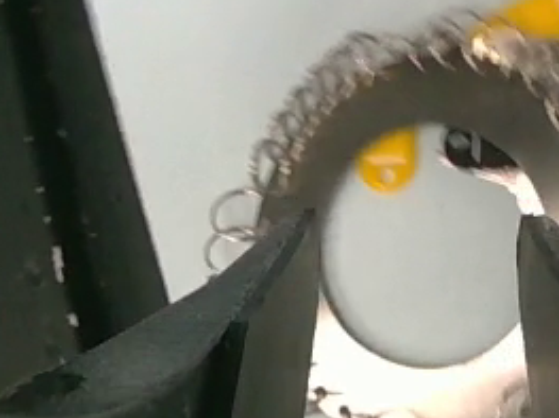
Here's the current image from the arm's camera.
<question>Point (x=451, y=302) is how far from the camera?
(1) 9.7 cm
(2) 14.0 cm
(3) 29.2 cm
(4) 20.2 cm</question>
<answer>(3) 29.2 cm</answer>
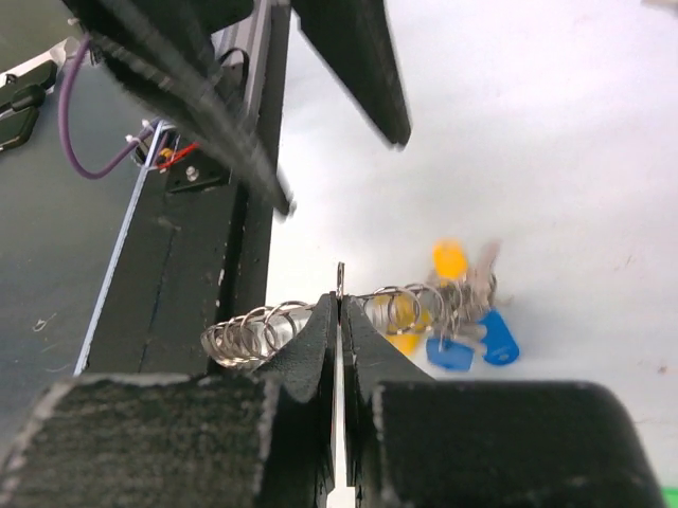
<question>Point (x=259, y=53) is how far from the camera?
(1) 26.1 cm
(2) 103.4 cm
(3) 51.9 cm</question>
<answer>(3) 51.9 cm</answer>
